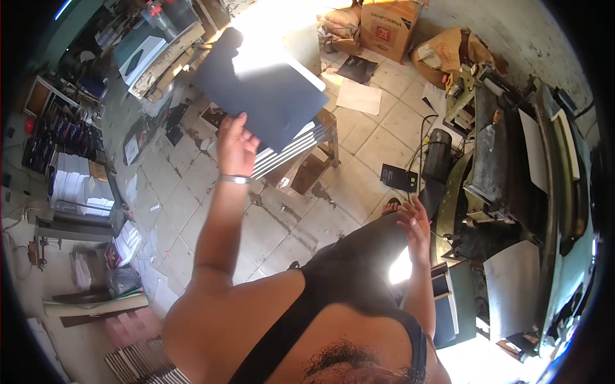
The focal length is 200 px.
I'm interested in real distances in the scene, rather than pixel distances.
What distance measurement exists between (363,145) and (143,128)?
176.5 centimetres

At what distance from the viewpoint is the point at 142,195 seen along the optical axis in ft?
3.910

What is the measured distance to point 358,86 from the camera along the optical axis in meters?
1.133

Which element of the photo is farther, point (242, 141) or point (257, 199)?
point (257, 199)

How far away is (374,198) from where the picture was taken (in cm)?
106.4

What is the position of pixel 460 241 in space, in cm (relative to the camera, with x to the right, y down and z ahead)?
(72.4, 22.3, 67.4)

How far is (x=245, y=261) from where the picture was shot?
1.106 metres

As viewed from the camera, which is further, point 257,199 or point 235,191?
point 257,199

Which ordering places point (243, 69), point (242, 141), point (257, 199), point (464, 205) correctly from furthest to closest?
1. point (257, 199)
2. point (464, 205)
3. point (242, 141)
4. point (243, 69)

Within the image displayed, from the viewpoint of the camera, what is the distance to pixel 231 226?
34.6 centimetres

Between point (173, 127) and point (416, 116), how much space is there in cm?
176.7

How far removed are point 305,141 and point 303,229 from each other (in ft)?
2.131

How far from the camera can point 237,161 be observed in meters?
0.336

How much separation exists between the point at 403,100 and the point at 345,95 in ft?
1.316

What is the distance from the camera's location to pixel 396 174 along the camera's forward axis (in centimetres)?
106.3

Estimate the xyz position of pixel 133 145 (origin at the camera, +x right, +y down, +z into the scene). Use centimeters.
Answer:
(-146.5, -41.1, 122.2)

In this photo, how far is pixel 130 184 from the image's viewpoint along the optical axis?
1204 mm

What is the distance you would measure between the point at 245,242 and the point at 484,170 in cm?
119.5

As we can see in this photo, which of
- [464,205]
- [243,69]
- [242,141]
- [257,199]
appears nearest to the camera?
[243,69]

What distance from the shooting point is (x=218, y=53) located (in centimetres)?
27.5

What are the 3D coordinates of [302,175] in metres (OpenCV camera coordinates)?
(0.002, -0.078, 0.903)

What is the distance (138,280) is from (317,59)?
2.025 m
